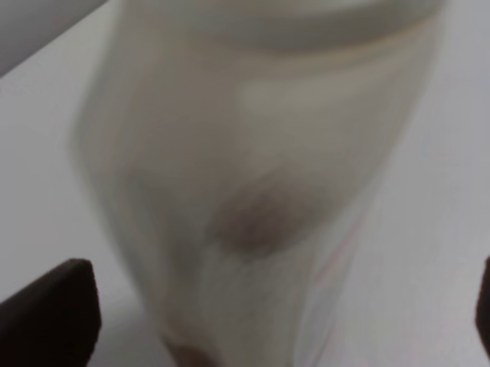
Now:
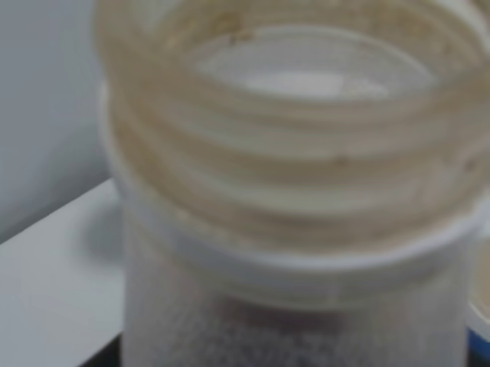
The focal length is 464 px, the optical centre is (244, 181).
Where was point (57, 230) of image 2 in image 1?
out of view
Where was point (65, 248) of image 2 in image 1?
out of view
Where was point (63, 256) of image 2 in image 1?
out of view
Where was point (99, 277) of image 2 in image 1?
out of view
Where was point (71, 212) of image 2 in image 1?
out of view
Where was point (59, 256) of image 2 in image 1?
out of view
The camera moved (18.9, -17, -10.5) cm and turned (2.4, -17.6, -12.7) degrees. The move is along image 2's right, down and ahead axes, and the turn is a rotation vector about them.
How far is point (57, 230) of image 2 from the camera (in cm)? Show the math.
In image 1: out of view, so can't triangulate
Depth by eye ≈ 40.1 cm
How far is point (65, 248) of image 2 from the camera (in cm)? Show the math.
In image 1: out of view, so can't triangulate
Depth by eye ≈ 38.8 cm
